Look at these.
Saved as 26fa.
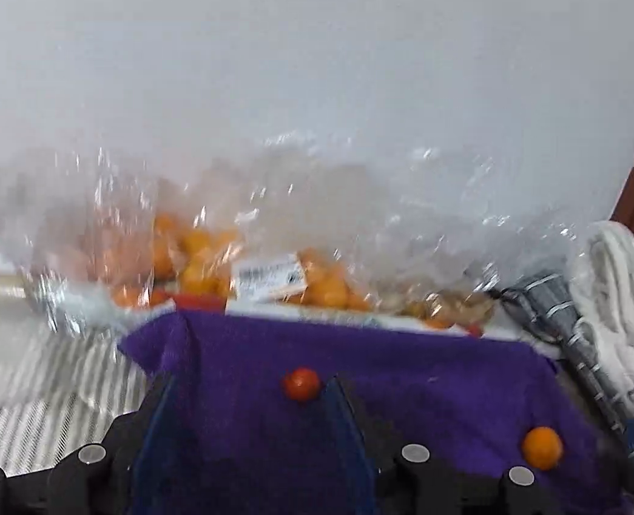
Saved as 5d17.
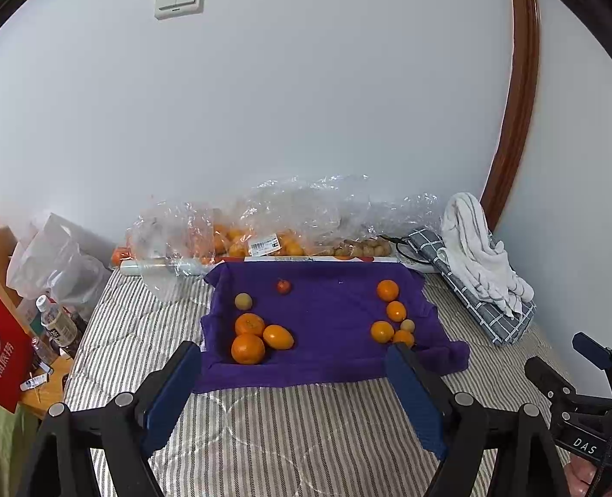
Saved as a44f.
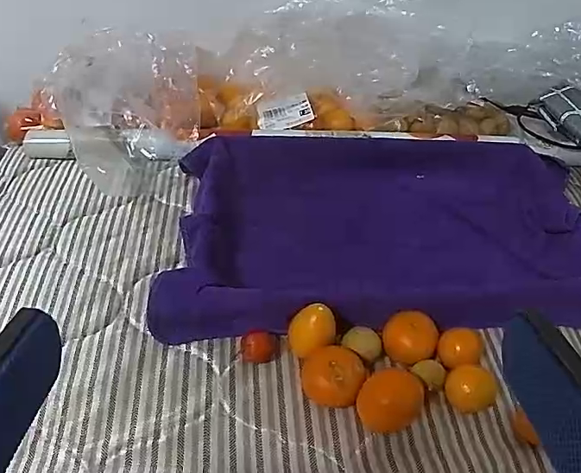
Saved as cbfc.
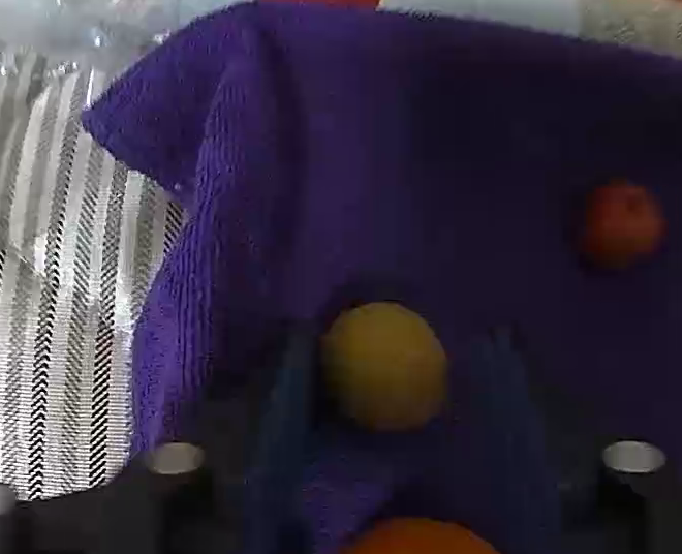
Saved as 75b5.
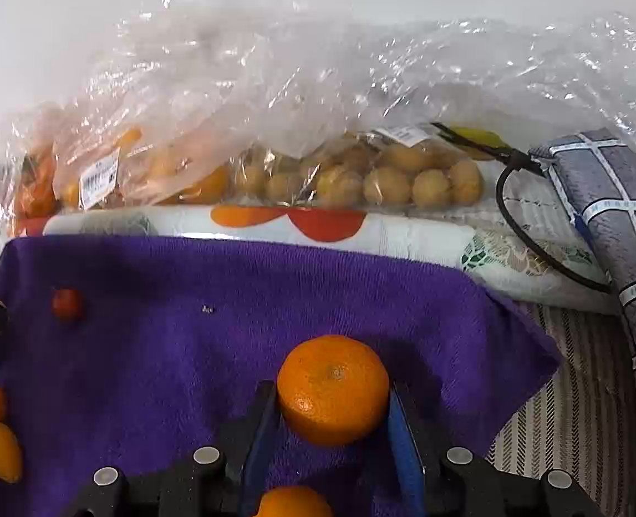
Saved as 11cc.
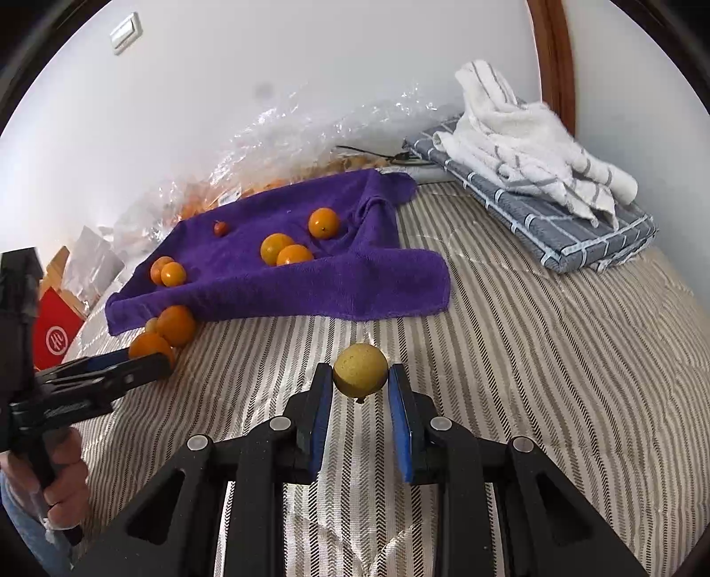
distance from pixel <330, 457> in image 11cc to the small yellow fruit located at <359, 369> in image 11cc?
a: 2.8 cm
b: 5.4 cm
b
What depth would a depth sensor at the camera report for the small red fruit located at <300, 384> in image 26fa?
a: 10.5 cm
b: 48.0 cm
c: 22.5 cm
c
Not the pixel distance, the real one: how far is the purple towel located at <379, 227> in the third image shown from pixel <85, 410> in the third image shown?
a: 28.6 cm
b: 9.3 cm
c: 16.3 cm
a
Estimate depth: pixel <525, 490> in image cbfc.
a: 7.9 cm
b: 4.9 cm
a
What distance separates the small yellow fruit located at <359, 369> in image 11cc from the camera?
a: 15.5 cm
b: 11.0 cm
b
